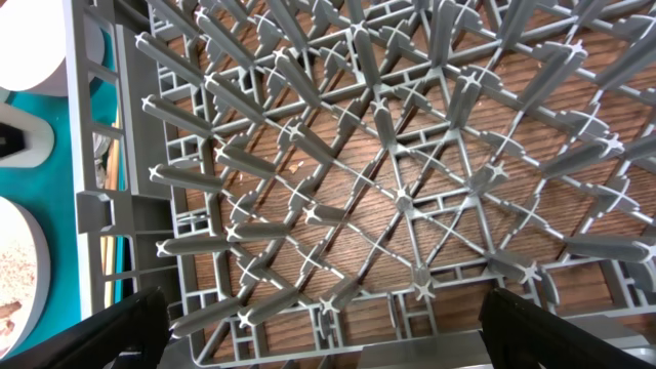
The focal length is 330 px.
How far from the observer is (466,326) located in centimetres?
24.5

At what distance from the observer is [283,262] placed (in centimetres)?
29.2

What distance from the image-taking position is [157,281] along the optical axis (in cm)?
27.9

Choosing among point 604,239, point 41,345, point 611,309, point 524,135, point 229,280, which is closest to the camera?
point 41,345

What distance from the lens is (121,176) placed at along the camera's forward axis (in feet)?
1.100

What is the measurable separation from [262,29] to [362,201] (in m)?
0.177

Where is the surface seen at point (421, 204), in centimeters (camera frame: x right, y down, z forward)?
(7.6, 1.7, 26.2)

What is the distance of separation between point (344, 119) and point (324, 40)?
82 mm

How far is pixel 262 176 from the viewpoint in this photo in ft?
0.922

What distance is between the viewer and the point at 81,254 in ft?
0.740

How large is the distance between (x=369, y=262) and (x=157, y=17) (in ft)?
1.080

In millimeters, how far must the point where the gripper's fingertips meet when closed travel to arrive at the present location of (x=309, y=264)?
173

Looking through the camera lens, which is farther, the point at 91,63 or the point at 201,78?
the point at 201,78

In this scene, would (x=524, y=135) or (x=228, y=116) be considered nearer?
(x=524, y=135)

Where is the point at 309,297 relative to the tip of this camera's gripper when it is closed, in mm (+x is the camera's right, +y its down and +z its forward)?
(-13, 62, 187)

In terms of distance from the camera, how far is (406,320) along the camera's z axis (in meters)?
0.246

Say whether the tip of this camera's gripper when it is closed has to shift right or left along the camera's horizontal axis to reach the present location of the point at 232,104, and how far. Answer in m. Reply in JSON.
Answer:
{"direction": "left", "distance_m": 0.072}

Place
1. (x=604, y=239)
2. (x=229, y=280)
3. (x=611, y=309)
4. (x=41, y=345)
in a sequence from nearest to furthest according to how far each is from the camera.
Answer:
1. (x=41, y=345)
2. (x=604, y=239)
3. (x=611, y=309)
4. (x=229, y=280)

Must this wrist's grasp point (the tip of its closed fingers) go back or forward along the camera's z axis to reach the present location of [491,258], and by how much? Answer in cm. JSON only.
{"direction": "forward", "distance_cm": 13.1}

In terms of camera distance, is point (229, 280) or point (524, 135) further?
point (229, 280)

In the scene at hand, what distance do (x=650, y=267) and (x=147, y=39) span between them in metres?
0.376

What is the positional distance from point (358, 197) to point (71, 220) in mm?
310

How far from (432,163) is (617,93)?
0.465ft

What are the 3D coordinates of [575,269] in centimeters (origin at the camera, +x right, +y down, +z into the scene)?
(17.9, 6.2, 23.6)

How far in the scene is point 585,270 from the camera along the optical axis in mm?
234

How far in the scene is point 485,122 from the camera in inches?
10.41

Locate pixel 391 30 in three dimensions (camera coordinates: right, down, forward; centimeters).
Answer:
(5.3, -12.2, 26.4)
